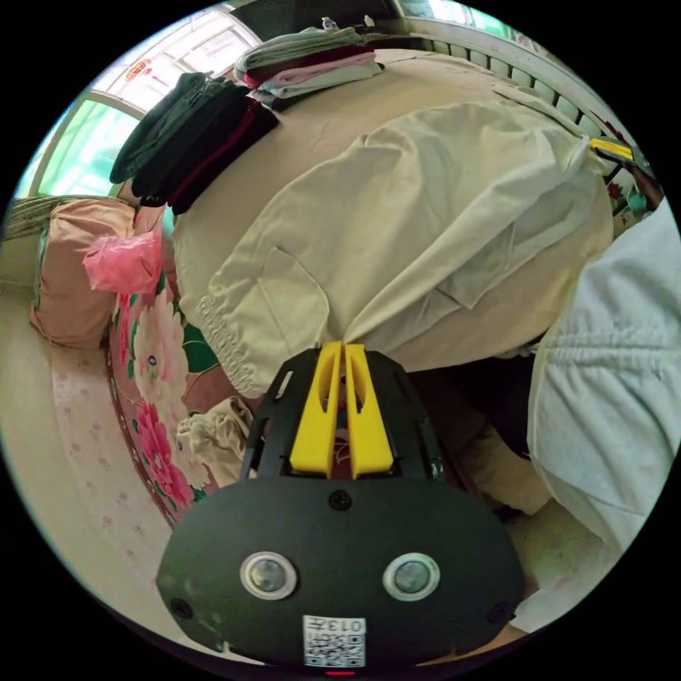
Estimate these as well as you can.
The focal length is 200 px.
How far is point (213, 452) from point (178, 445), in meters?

around 0.424m

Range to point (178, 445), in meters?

around 0.493m

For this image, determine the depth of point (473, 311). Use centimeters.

around 18.2cm

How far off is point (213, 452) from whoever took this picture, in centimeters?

around 28.4cm

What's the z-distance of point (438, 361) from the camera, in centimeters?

around 19.6cm

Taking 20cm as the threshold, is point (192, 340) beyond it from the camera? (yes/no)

yes

